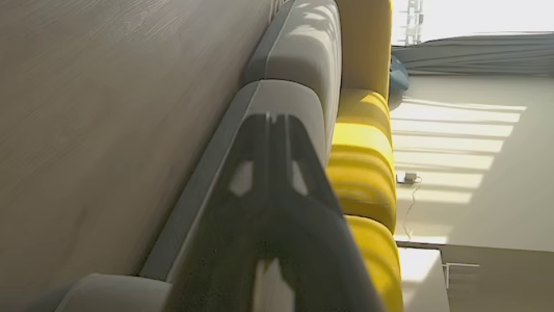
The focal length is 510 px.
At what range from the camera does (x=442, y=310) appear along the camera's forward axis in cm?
219.6

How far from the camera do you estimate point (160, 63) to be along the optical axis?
125.7 cm

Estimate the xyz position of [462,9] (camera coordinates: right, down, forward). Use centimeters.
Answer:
(147.6, -115.8, 390.2)

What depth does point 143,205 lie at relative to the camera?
1.245 metres

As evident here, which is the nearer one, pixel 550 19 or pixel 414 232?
pixel 414 232

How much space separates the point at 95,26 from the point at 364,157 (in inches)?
68.86

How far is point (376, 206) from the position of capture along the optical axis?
2.256 meters

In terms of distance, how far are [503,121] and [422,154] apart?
2.702ft

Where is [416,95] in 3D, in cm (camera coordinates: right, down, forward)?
(105.1, -46.0, 381.8)

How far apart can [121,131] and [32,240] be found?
0.324 metres

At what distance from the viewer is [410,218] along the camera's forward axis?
265.7 cm

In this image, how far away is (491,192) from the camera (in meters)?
2.859

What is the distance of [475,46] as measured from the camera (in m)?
4.001

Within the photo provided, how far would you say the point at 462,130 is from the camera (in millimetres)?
3395

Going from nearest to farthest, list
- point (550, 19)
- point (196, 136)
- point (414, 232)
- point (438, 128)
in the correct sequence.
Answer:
point (196, 136) → point (414, 232) → point (438, 128) → point (550, 19)

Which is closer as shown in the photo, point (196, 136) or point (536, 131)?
point (196, 136)

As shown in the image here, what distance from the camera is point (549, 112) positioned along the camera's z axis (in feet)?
11.882

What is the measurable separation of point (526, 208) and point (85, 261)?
96.44 inches

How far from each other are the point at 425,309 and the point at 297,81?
1.078 m

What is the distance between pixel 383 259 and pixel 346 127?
91.3cm

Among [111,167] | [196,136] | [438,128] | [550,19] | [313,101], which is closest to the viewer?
[111,167]

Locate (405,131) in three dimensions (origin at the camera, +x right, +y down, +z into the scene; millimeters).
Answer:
(848, -164, 3372)
